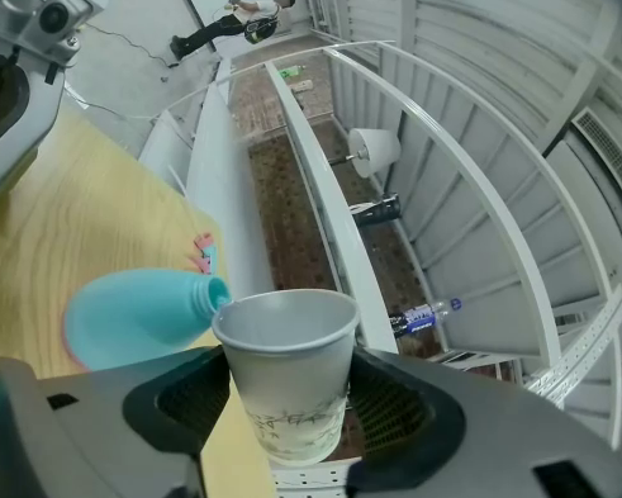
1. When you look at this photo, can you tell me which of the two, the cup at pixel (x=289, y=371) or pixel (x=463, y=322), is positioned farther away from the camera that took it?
pixel (x=463, y=322)
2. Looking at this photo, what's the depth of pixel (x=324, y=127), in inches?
61.0
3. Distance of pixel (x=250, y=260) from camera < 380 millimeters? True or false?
False.
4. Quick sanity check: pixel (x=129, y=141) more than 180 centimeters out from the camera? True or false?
False.
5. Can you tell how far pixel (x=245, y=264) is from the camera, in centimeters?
76.9
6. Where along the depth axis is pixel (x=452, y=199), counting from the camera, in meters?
0.593
